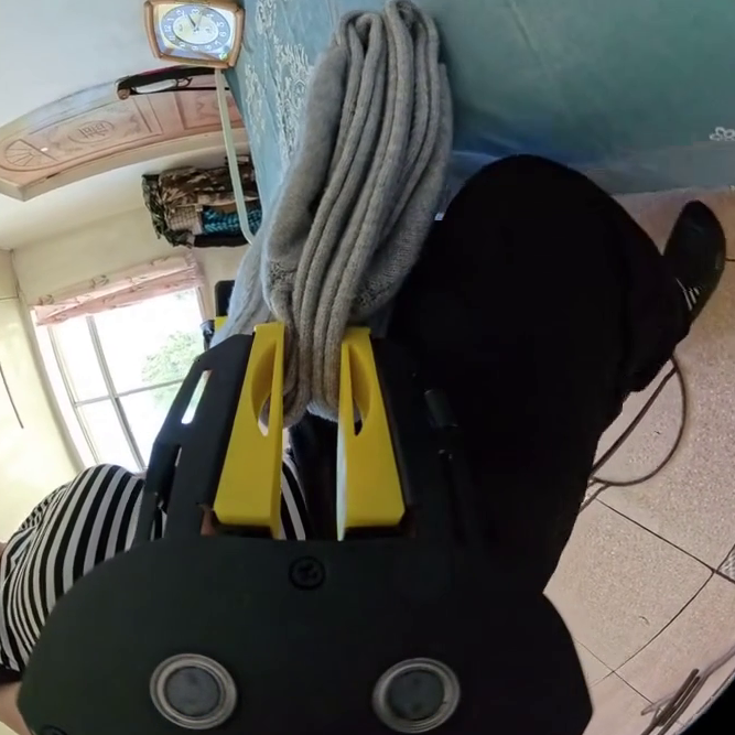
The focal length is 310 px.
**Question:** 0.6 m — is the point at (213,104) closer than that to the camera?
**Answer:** nope

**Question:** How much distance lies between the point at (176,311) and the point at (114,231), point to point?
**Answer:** 1.14 m

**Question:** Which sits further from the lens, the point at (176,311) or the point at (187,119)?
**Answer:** the point at (176,311)

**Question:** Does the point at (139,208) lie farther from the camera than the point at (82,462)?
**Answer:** nope

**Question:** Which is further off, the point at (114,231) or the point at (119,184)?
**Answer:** the point at (114,231)

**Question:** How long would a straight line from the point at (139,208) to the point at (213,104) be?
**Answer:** 1.76 m

